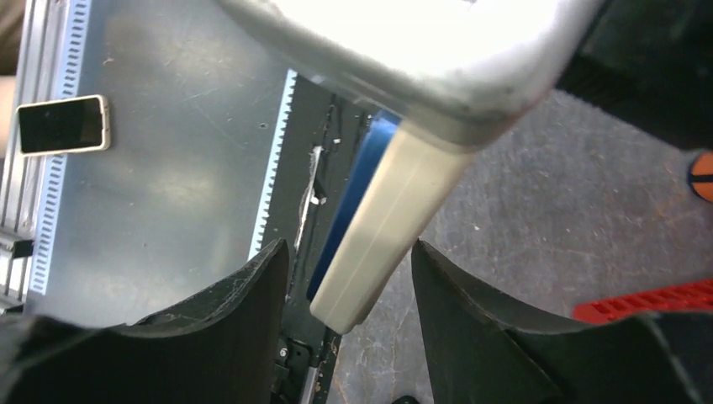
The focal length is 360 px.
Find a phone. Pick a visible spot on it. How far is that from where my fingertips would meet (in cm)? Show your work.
Where the fingertips would meet: at (349, 246), depth ≈ 14.9 cm
Phone: at (63, 124), depth ≈ 54.4 cm
Forward = object depth - fingertip depth = 54.4 - 14.9 = 39.5 cm
Right of the fingertips ≈ -44.0 cm
Down from the fingertips ≈ -13.7 cm
Total distance = √(forward² + right² + down²) = √(39.5² + (-44.0)² + (-13.7)²) = 60.7 cm
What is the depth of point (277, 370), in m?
0.48
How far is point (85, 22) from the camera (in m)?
0.54
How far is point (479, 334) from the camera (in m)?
0.07
